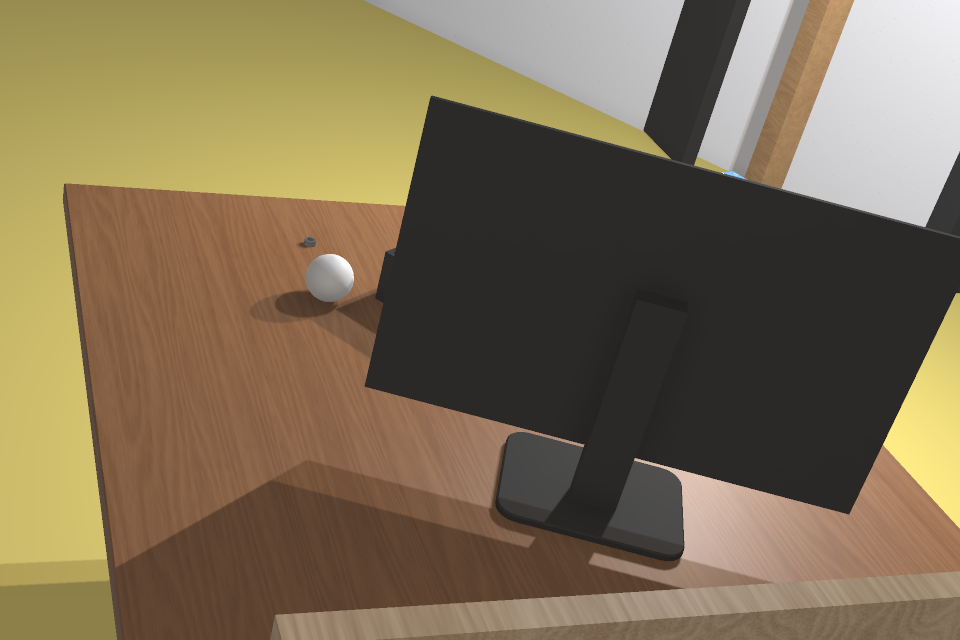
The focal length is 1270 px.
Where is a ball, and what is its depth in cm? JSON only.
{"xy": [329, 278], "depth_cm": 169.3}
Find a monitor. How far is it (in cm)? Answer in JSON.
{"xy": [649, 324], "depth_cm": 134.1}
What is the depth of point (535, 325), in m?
1.387
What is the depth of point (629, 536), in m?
1.428
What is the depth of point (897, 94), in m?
3.988
